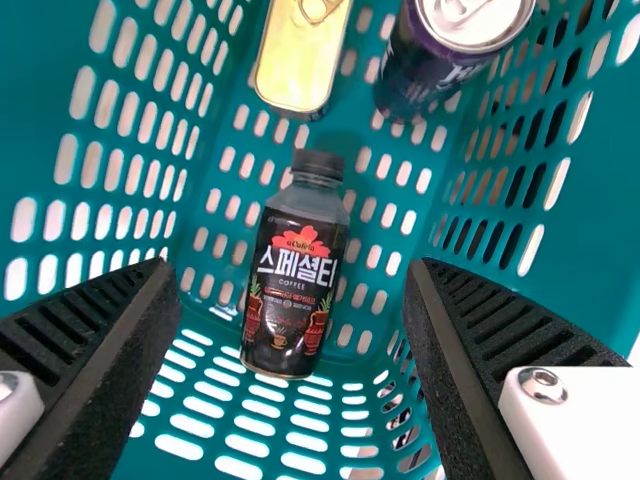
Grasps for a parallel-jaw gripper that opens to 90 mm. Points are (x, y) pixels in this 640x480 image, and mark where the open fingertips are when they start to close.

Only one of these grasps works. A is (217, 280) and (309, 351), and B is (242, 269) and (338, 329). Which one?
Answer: B

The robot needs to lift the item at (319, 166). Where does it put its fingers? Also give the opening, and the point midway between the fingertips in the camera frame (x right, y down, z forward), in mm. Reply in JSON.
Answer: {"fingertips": [[243, 250], [354, 272]], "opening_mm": 85, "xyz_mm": [-16, 21, 295]}

